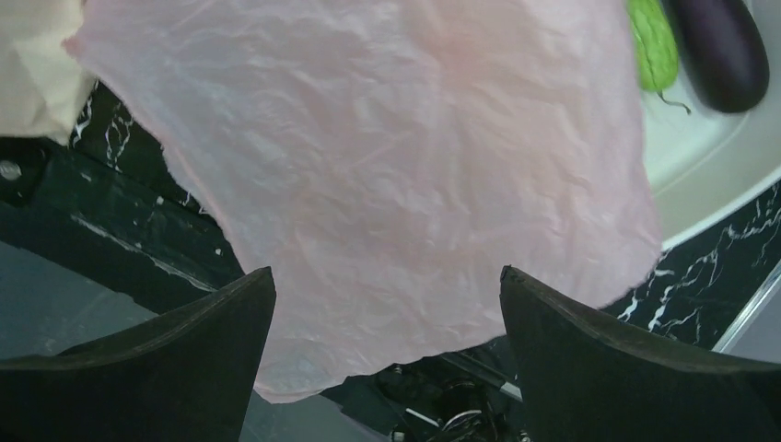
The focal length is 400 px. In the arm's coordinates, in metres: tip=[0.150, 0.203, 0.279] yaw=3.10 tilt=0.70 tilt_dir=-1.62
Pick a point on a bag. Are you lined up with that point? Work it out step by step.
Bag: at (400, 137)
Going straight down, the gripper lands at: (384, 226)
Gap right in the image ≈ 0.009 m
Gap up in the image ≈ 0.054 m
Image right, in the arm's axes = (cos(yaw), sin(yaw)) = (cos(3.10), sin(3.10)) = (-0.999, 0.042)
Image up, in the arm's axes = (-sin(yaw), cos(yaw)) = (-0.042, -0.999)
Move = gap right · image right + gap up · image up = 0.009 · (-0.999, 0.042) + 0.054 · (-0.042, -0.999) = (-0.011, -0.054) m
Target = tip + move = (0.150, 0.203) + (-0.011, -0.054) = (0.139, 0.149) m
Length of the move = √((-0.011)² + (-0.054)²) = 0.055 m
Lined up (within 0.02 m)? 0.055 ≥ 0.02, so no
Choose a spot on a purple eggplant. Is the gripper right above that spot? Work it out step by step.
Purple eggplant: at (714, 27)
Going straight down, the gripper lands at: (384, 226)
Gap right in the image ≈ 0.292 m
Gap up in the image ≈ 0.155 m
Image right, in the arm's axes = (cos(yaw), sin(yaw)) = (cos(3.10), sin(3.10)) = (-0.999, 0.042)
Image up, in the arm's axes = (-sin(yaw), cos(yaw)) = (-0.042, -0.999)
Move = gap right · image right + gap up · image up = 0.292 · (-0.999, 0.042) + 0.155 · (-0.042, -0.999) = (-0.298, -0.143) m
Target = tip + move = (0.150, 0.203) + (-0.298, -0.143) = (-0.148, 0.060) m
Length of the move = √((-0.298)² + (-0.143)²) = 0.331 m
Lined up (within 0.02 m)? 0.331 ≥ 0.02, so no
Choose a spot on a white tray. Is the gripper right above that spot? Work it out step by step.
White tray: at (711, 151)
Going straight down, the gripper lands at: (384, 226)
Gap right in the image ≈ 0.331 m
Gap up in the image ≈ 0.048 m
Image right, in the arm's axes = (cos(yaw), sin(yaw)) = (cos(3.10), sin(3.10)) = (-0.999, 0.042)
Image up, in the arm's axes = (-sin(yaw), cos(yaw)) = (-0.042, -0.999)
Move = gap right · image right + gap up · image up = 0.331 · (-0.999, 0.042) + 0.048 · (-0.042, -0.999) = (-0.333, -0.034) m
Target = tip + move = (0.150, 0.203) + (-0.333, -0.034) = (-0.183, 0.169) m
Length of the move = √((-0.333)² + (-0.034)²) = 0.335 m
Lined up (within 0.02 m)? 0.335 ≥ 0.02, so no
